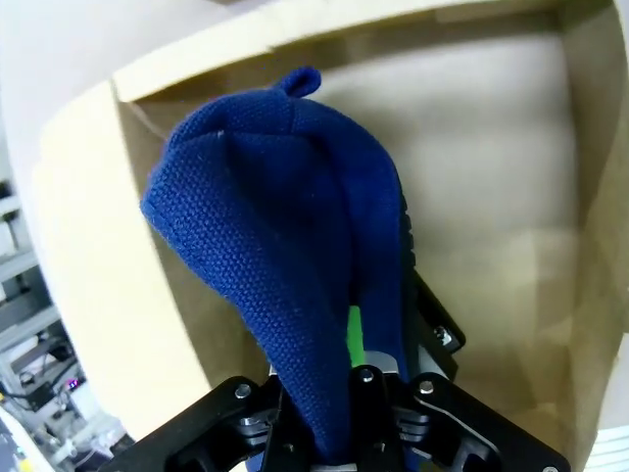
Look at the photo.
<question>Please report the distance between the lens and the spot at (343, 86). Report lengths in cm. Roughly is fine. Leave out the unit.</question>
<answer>18</answer>
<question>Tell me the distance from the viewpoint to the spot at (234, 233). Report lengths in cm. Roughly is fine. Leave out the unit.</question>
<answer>8</answer>
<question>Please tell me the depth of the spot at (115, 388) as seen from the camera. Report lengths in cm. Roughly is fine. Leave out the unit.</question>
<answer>22</answer>
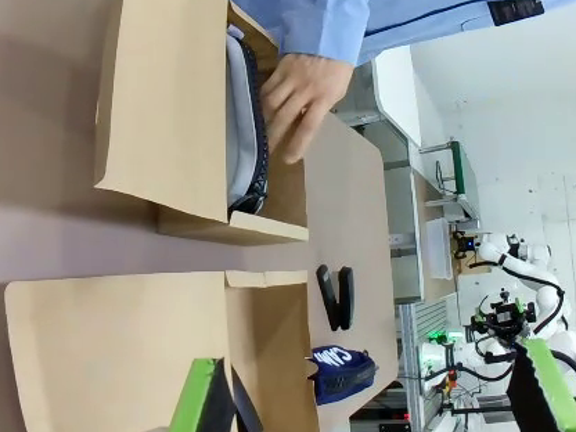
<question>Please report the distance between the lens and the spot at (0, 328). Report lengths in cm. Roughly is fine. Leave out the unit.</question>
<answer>32</answer>
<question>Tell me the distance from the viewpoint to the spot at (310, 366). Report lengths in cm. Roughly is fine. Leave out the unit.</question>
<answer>61</answer>
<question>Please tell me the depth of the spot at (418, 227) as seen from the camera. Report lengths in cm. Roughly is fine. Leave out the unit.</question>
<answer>207</answer>
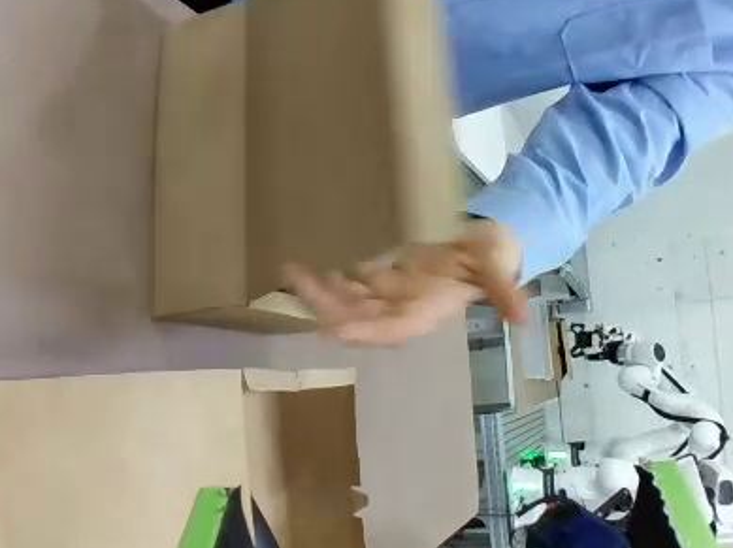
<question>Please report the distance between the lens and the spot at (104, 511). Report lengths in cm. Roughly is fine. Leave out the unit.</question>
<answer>33</answer>
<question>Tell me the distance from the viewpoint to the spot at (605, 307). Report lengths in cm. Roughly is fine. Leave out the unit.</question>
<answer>352</answer>
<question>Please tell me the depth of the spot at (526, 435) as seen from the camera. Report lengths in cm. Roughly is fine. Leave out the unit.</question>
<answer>250</answer>
